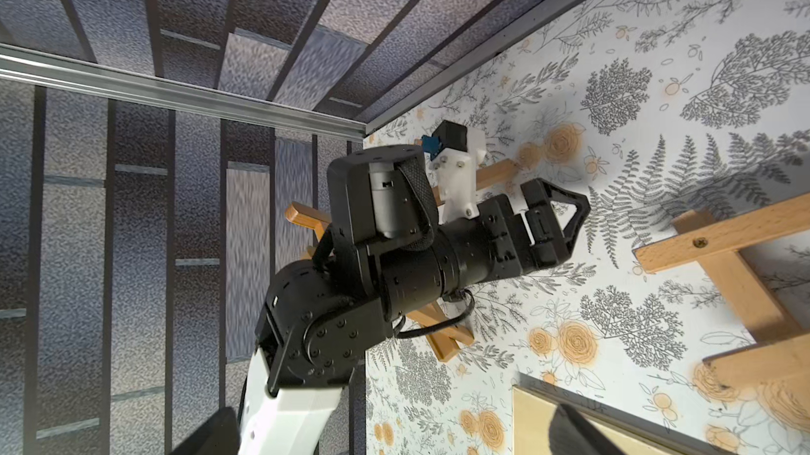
Prompt: Tell me which way, left or right, the TCP should go for the slat at pixel [670, 253].
Response: Looks like right.

Prompt: Along the approach axis only, how far from the fingertips to the slat at pixel [670, 253]?
Response: About 15.2 cm.

